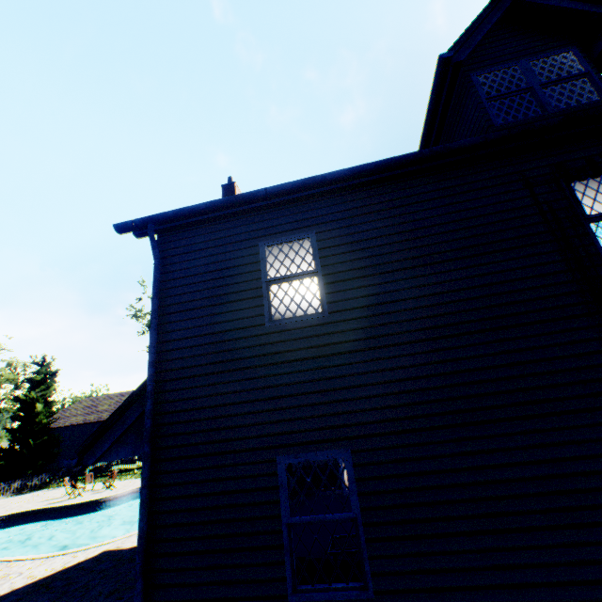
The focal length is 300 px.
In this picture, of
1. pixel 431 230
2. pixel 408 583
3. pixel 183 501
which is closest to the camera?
pixel 408 583

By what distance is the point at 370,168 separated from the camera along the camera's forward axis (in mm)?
5066

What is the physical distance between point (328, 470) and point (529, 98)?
14020mm

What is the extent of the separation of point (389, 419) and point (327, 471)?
10480 millimetres

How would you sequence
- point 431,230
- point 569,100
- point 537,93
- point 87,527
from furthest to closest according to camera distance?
point 87,527 > point 569,100 > point 537,93 > point 431,230

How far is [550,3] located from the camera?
18.5 ft

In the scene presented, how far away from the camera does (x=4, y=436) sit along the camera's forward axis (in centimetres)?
6600

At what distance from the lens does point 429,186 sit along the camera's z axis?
520 cm

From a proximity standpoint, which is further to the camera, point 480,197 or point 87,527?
point 87,527

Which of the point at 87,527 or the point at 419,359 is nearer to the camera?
the point at 419,359

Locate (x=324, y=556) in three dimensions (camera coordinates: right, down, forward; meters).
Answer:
(0.53, 5.88, 6.93)

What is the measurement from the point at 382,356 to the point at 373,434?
3.52 feet

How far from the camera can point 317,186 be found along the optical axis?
17.3 ft

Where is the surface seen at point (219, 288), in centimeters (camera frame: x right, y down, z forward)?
(-144, -22, 533)

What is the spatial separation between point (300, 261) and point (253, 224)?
2.25 metres

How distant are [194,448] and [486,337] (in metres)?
4.54

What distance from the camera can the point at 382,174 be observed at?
5.27 meters

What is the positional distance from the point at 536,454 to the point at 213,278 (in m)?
5.29

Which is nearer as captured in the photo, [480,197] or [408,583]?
[408,583]

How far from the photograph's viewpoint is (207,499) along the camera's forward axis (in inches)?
167

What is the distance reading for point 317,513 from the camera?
1003cm

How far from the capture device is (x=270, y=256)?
7270mm

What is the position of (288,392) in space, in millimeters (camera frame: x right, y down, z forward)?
(-190, 1371, 4500)
